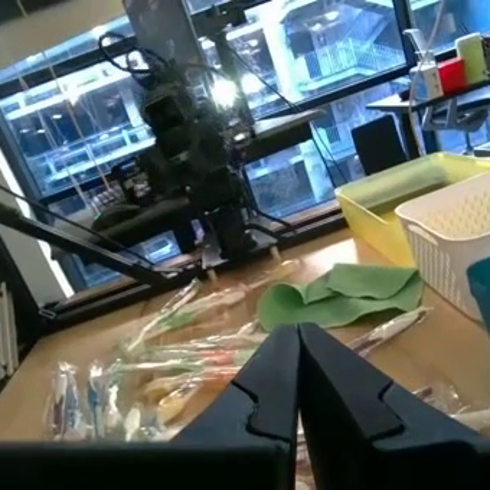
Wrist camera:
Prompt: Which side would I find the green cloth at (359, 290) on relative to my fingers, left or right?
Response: right

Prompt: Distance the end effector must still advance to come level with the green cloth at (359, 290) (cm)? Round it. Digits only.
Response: 38

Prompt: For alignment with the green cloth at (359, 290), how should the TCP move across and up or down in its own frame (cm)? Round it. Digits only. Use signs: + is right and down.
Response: (10, 16)

